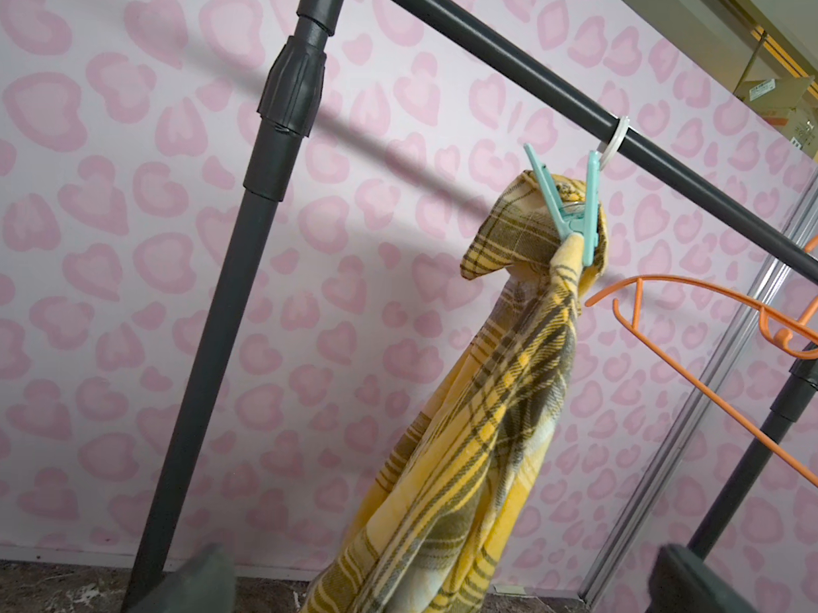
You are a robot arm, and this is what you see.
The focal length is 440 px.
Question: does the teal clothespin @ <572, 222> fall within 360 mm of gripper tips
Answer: Yes

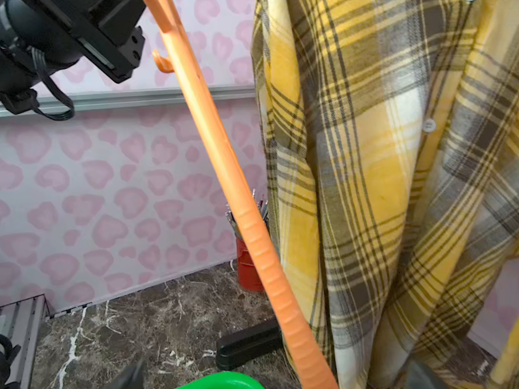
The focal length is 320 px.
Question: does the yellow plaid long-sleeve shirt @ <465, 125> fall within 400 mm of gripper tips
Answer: Yes

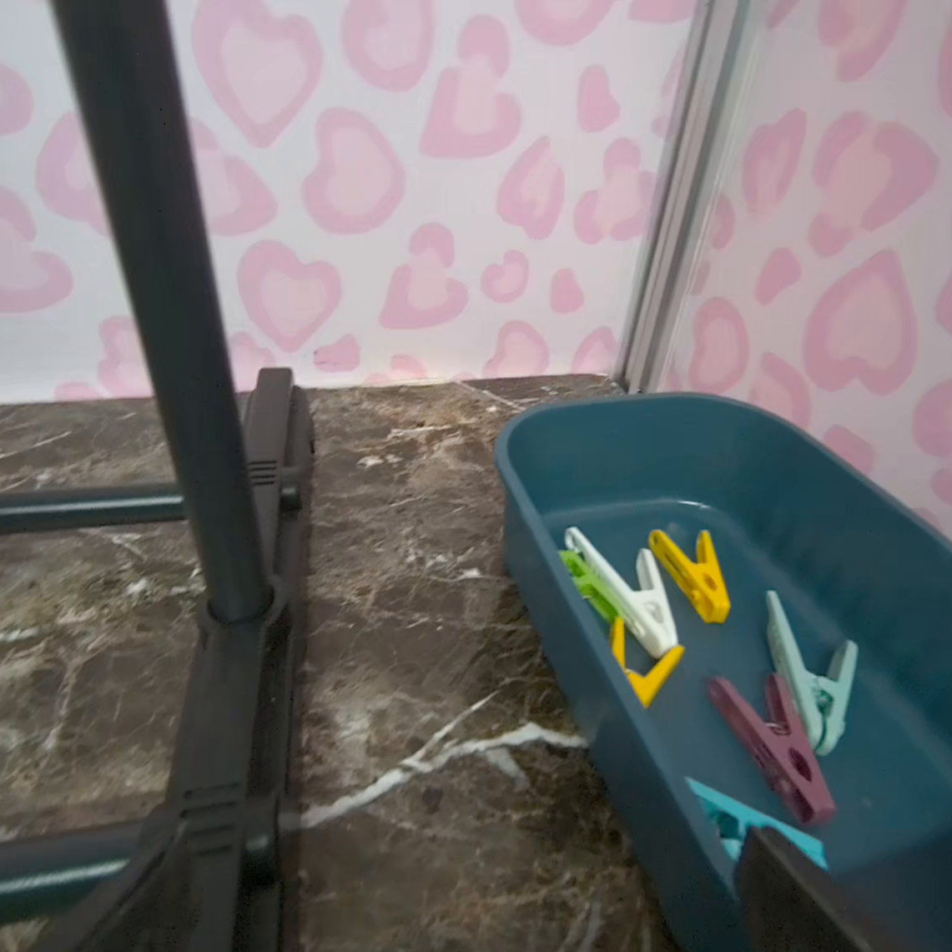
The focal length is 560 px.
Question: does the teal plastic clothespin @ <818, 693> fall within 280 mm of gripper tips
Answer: Yes

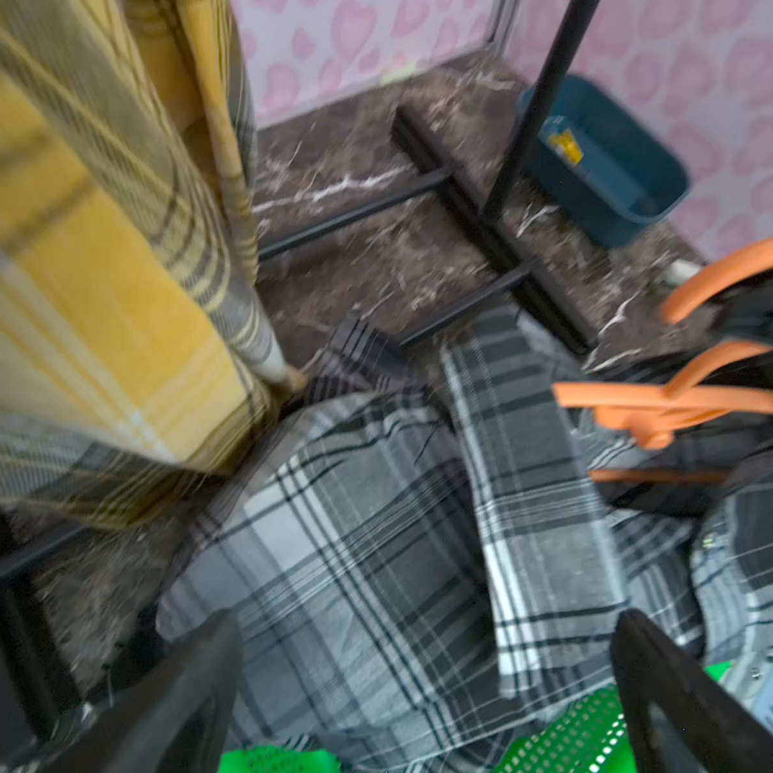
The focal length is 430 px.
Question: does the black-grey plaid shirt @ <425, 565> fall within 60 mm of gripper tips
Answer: No

